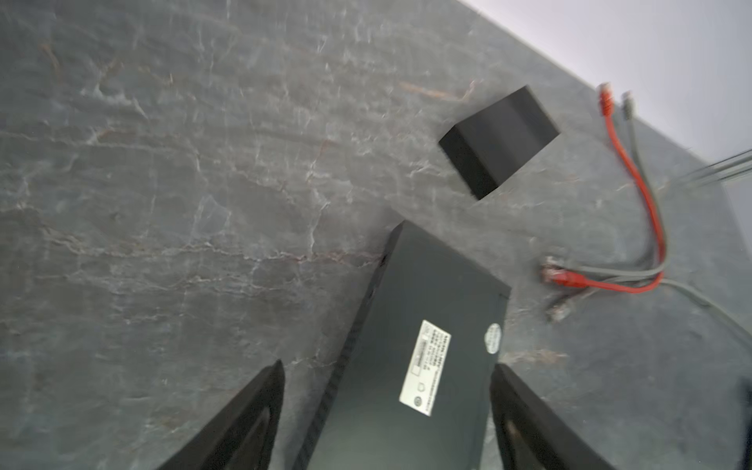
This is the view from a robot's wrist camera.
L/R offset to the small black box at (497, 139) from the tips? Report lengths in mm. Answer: 114 millimetres right, approximately.
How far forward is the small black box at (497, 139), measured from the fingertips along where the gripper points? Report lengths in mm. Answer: 200 millimetres.
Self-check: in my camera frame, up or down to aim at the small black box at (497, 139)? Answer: Nudge it up.
